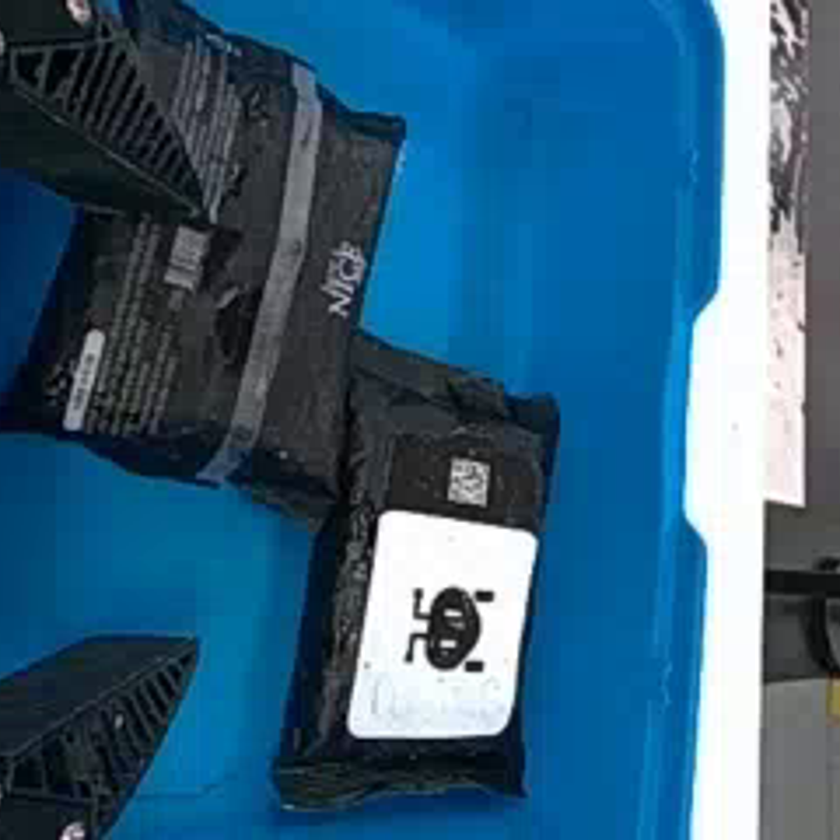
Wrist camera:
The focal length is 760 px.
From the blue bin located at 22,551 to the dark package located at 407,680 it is 11.1 cm.
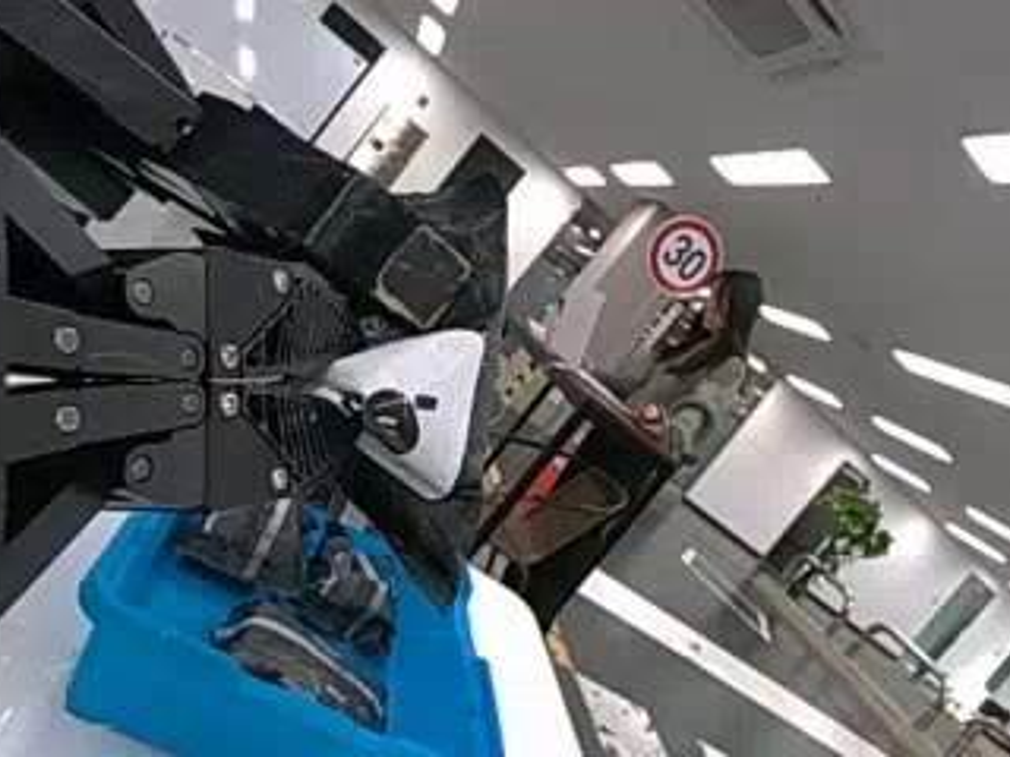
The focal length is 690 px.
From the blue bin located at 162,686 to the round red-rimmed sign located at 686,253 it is 365.9 cm.
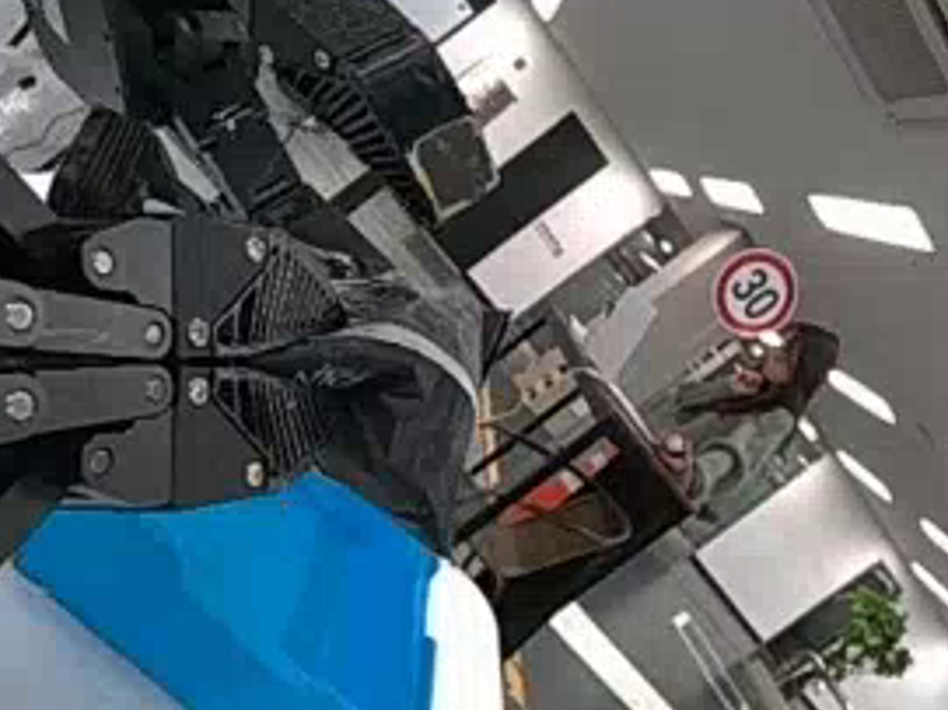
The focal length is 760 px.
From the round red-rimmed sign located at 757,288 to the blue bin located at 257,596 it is 353.1 cm.
